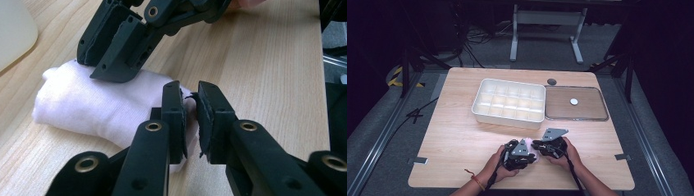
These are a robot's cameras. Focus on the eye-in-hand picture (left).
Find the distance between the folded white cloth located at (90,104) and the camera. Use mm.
~102 millimetres
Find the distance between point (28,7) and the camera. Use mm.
~179 millimetres
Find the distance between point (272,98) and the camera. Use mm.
~143 millimetres
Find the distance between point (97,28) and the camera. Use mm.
~101 millimetres
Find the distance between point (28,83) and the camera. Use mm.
~137 millimetres
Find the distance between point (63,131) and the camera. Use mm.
~121 millimetres
